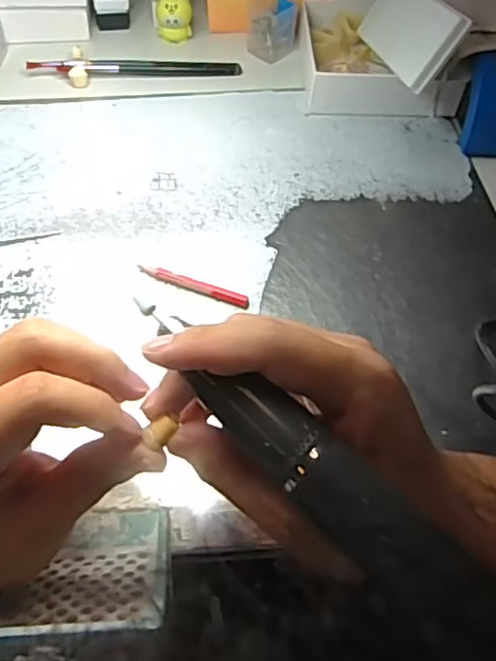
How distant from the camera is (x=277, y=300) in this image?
0.40 meters

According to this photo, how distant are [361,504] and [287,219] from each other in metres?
0.27

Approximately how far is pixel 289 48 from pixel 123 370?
0.42 metres

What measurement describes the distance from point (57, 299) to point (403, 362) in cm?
22.1

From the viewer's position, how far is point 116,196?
445 mm

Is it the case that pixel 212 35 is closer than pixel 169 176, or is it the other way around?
pixel 169 176

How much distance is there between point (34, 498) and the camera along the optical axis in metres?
0.25

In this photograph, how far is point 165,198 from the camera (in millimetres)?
444

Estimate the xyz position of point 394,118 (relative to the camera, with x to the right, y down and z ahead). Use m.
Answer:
(0.123, -0.180, 0.499)

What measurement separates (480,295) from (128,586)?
0.28 m

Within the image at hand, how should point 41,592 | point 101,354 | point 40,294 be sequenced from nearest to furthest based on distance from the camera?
1. point 101,354
2. point 41,592
3. point 40,294

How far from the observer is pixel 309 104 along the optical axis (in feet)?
1.63

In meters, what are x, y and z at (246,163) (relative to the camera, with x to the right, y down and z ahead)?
(-0.001, -0.133, 0.468)

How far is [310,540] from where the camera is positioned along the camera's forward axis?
0.22 m

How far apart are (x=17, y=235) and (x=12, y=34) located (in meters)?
0.24

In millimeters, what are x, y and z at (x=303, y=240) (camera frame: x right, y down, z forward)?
(39, -66, 428)

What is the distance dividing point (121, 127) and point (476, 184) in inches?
11.30

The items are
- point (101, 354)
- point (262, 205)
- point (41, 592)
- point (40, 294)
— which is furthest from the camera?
point (262, 205)

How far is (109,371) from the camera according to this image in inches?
9.70

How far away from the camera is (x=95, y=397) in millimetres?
240

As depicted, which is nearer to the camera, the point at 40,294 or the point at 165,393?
the point at 165,393

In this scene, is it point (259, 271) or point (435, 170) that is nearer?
point (259, 271)

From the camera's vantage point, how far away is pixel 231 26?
1.833 ft
